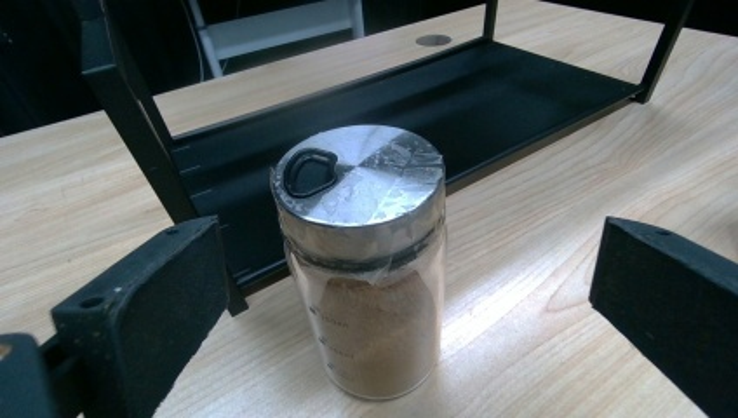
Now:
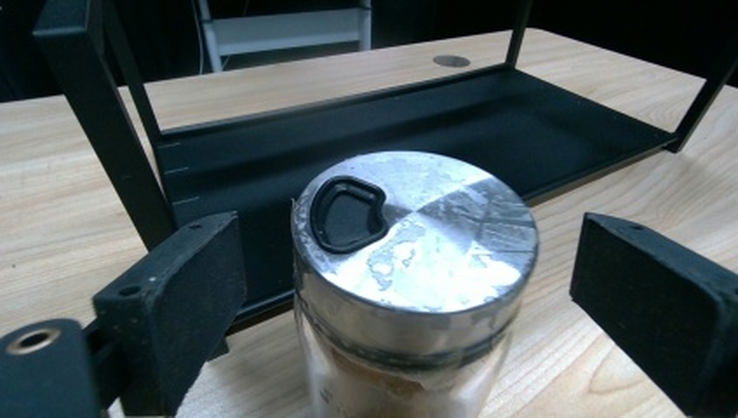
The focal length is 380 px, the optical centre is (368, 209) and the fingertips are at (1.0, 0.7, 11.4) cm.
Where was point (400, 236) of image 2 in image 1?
[344, 182]
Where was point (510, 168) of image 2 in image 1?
[483, 134]
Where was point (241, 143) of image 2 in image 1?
[243, 139]
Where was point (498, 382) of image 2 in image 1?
[470, 310]
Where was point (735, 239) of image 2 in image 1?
[689, 175]
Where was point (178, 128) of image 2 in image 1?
[187, 132]
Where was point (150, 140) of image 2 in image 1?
[165, 146]
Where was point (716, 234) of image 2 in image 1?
[672, 172]
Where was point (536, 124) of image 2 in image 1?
[511, 91]
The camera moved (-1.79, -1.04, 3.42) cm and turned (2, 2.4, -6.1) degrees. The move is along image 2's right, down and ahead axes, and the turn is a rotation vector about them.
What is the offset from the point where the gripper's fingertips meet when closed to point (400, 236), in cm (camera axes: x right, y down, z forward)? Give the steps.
Same point in image 1: (344, 182)
Lens distortion: small
Corrected for the turn = (344, 182) rotated by (-2, -2.4, 6.1) degrees = (330, 192)
Shift in x = 330 - 400 = -70 px
Pixels from centre = 330 - 368 = -38 px
Depth = (focal length * move right - pixels from centre * move ahead) / shift = (380 * (-1.79) - (-38) * 3.42) / (-70) = (-680.2 - (-129.96)) / (-70) = -550.24 / (-70) = 7.9 cm
Right of the camera = (x - centre x) * depth / focal length = (400 - 368) * 7.9 / 380 = 0.7 cm
Down from the camera = (y - centre y) * depth / focal length = (236 - 209) * 7.9 / 380 = 0.6 cm
Offset = (right, down, depth) - fingertips = (0.7, 0.6, 7.9) - (1.0, 0.7, 11.4) = (-0.3, -0.1, -3.5) cm
Between the fingers? maybe
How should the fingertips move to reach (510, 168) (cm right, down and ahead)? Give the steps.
Same point in image 1: (483, 134)
Lens distortion: small
Corrected for the turn = (483, 134) rotated by (-2, -2.4, 6.1) degrees = (472, 160)
Shift in x = 472 - 510 = -38 px
Pixels from centre = 472 - 368 = 104 px
Depth = (focal length * move right - pixels from centre * move ahead) / shift = (380 * (-1.79) - 104 * 3.42) / (-38) = (-680.2 - 355.68) / (-38) = -1035.88 / (-38) = 27.3 cm
Right of the camera = (x - centre x) * depth / focal length = (510 - 368) * 27.3 / 380 = 10.2 cm
Down from the camera = (y - centre y) * depth / focal length = (168 - 209) * 27.3 / 380 = -2.9 cm
Offset = (right, down, depth) - fingertips = (10.2, -2.9, 27.3) - (1.0, 0.7, 11.4) = (9.2, -3.6, 15.9) cm
Between the fingers? no
